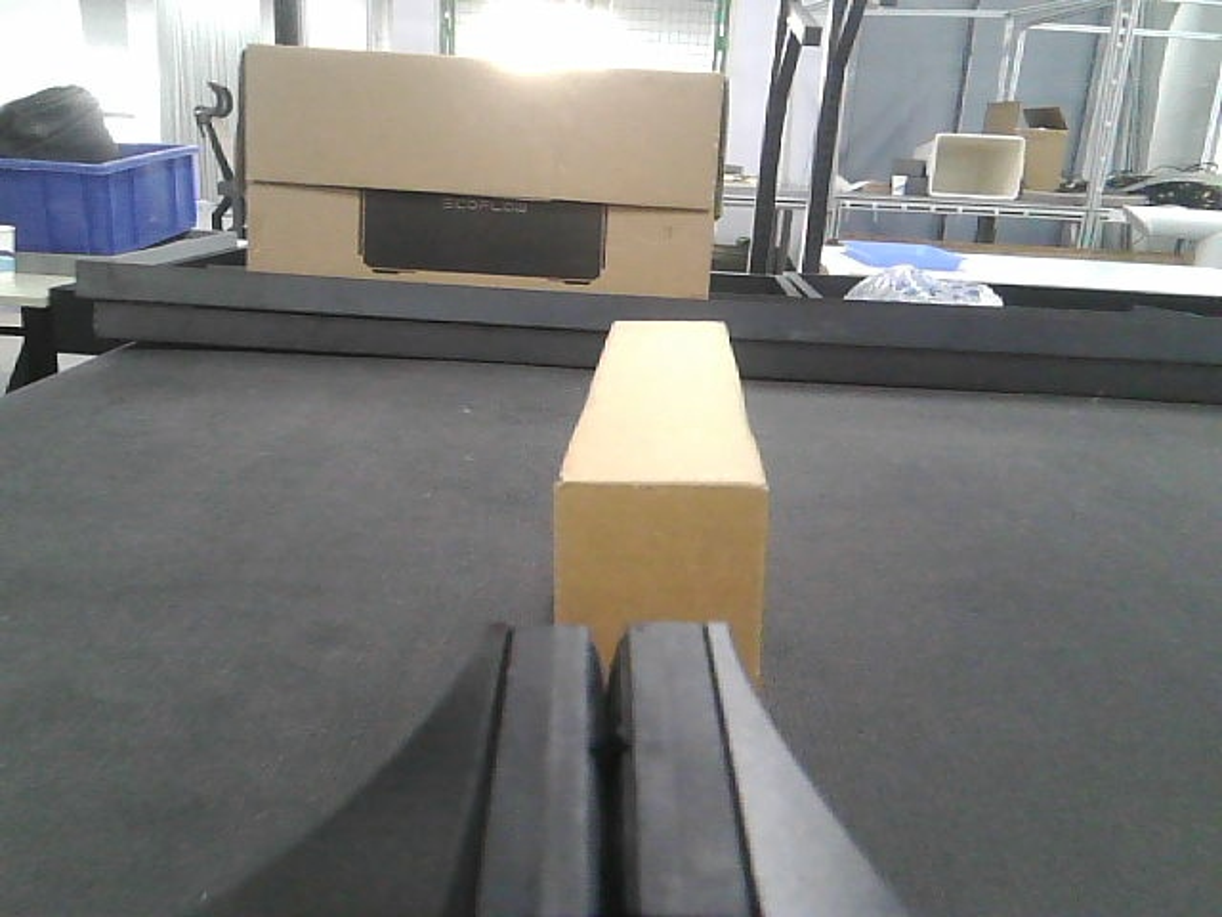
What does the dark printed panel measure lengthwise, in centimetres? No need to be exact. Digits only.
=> 23
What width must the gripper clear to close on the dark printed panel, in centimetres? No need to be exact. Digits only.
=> 7
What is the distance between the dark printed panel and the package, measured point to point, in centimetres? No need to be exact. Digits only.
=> 73
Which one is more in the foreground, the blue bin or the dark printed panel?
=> dark printed panel
